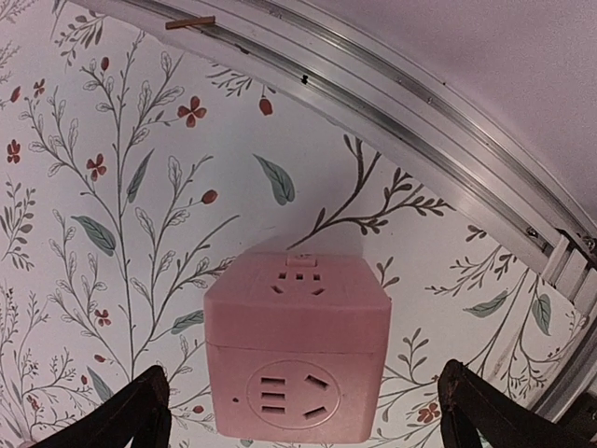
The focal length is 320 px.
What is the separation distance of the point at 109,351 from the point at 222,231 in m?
0.111

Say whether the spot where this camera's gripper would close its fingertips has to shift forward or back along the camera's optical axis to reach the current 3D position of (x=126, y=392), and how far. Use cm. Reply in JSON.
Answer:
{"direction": "back", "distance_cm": 2.1}

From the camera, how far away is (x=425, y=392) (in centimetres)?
15.8

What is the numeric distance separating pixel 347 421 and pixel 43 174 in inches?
8.02

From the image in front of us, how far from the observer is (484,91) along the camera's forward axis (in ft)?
0.536

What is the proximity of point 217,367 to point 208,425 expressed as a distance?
0.112 meters

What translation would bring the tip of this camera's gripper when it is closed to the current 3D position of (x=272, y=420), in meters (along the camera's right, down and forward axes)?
(-0.011, 0.017, 0.003)

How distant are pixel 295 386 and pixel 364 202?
3.38 inches

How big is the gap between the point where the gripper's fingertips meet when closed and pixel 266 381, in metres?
0.012

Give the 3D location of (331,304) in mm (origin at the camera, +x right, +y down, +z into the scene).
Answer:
(9, 24, 91)

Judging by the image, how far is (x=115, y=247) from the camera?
15.1cm

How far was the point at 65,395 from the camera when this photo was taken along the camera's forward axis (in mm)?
170

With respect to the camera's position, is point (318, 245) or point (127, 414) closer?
point (127, 414)

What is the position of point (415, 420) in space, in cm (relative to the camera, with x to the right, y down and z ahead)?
(7.1, 12.2, 16.1)

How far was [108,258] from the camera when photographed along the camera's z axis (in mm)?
152

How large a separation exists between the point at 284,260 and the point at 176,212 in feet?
0.193

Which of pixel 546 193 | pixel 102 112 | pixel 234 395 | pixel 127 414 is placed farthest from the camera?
pixel 546 193

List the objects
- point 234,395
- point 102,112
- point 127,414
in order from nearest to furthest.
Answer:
point 127,414 < point 234,395 < point 102,112

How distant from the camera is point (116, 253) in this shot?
5.97 inches

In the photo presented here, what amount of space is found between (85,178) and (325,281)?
0.139m

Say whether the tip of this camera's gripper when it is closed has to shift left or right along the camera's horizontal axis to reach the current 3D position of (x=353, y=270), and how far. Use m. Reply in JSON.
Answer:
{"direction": "right", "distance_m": 0.020}

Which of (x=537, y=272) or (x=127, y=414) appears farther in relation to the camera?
(x=537, y=272)

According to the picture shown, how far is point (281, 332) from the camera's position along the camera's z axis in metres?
0.091

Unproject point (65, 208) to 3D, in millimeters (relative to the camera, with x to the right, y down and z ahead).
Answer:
(-135, -8, 149)

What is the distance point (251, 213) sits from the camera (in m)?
0.146

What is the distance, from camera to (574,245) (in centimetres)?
16.2
